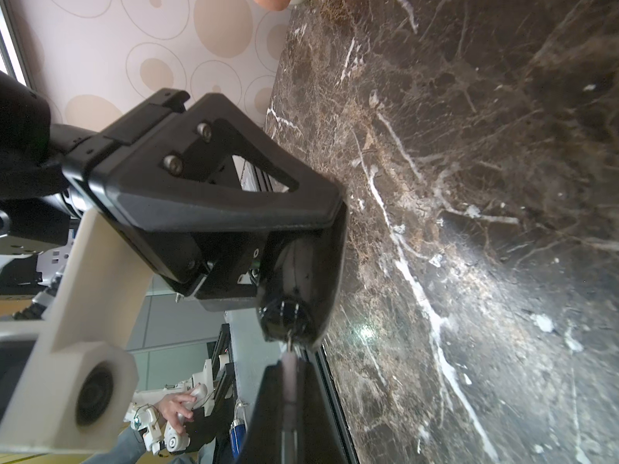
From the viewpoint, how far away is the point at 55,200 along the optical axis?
0.166m

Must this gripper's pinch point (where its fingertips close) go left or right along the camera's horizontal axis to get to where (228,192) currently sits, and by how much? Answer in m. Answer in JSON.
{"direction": "left", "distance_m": 0.024}

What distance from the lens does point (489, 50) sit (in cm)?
16.4

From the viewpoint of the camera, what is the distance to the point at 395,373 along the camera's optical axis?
0.734ft

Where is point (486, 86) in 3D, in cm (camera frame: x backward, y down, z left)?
(-16.5, -8.2, -10.6)

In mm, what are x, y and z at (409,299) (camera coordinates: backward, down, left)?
(-213, 50, -78)

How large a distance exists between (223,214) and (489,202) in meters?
0.155

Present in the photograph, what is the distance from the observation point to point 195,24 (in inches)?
17.65

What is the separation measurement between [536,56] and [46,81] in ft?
2.207

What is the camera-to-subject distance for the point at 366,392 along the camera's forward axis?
0.834 ft

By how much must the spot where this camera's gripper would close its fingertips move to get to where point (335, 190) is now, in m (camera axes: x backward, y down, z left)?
(-0.004, -0.065, -0.016)

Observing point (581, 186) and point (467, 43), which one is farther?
point (467, 43)

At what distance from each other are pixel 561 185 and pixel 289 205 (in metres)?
0.136

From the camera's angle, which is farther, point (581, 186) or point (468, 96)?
point (468, 96)

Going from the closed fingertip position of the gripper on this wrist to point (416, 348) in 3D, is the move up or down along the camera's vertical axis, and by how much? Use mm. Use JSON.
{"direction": "down", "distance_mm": 33}

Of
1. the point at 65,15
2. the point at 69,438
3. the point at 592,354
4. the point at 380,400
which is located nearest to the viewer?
the point at 69,438

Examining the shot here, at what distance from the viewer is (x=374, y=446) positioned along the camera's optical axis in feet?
0.801

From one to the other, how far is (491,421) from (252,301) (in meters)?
0.155

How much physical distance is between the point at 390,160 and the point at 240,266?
155mm

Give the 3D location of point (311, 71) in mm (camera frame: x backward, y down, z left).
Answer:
(-359, -207, -2)

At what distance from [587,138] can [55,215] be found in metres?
0.315

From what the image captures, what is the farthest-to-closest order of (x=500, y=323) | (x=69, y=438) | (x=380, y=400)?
1. (x=380, y=400)
2. (x=500, y=323)
3. (x=69, y=438)

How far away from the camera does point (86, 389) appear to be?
0.085 meters

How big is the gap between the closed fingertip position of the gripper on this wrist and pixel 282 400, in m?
0.020

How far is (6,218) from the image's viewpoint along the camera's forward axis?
153 millimetres

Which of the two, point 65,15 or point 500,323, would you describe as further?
point 65,15

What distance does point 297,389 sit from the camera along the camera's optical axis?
78 millimetres
